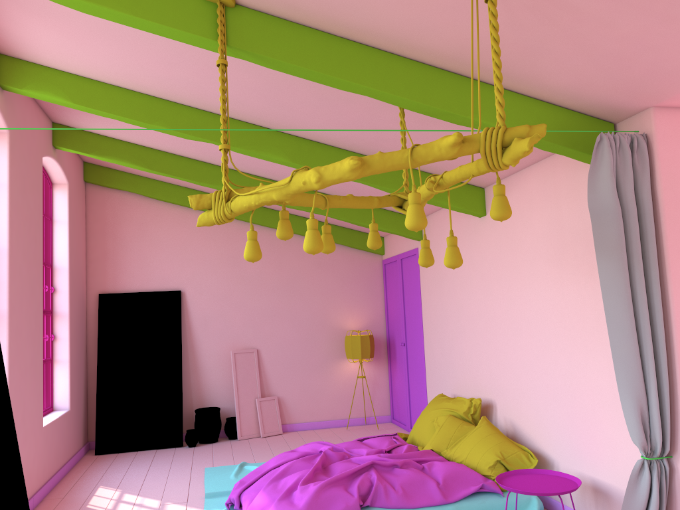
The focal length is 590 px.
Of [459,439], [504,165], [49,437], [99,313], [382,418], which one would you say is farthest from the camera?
[382,418]

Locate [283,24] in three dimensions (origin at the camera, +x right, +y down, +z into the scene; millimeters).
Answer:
(-342, -1442, 3585)

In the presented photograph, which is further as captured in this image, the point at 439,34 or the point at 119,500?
the point at 119,500

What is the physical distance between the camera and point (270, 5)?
348cm

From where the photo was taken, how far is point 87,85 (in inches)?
206

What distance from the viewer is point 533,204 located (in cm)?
508

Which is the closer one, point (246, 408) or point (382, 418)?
point (246, 408)

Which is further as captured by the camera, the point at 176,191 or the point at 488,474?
the point at 176,191

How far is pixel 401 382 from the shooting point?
881 cm

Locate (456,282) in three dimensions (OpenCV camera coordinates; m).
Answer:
(1.33, 0.24, 6.71)

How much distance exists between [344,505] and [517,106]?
3.14m

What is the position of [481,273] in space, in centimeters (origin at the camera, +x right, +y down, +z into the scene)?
(146, 12, 610)

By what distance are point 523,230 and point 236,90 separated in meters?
2.77

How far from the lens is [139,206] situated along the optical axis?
346 inches

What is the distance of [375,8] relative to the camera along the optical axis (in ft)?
10.8

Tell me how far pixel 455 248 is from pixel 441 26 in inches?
50.1

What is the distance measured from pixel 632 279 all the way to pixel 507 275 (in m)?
1.92

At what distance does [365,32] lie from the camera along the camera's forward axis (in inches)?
140

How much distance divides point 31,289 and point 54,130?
6.81ft

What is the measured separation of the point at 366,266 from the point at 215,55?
5.58 meters

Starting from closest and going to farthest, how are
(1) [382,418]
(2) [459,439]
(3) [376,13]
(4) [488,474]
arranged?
(3) [376,13]
(4) [488,474]
(2) [459,439]
(1) [382,418]

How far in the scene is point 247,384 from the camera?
8725mm

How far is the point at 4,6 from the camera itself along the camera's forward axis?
4.21m
